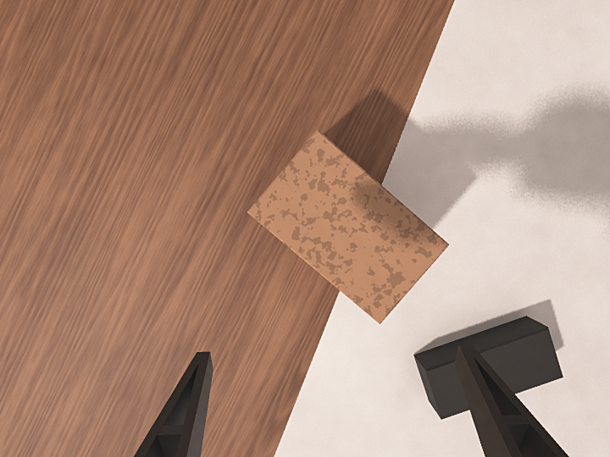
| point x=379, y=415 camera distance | 0.30 meters. |
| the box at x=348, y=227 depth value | 0.21 meters. |
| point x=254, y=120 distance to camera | 0.28 meters. |
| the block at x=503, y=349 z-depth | 0.27 meters. |
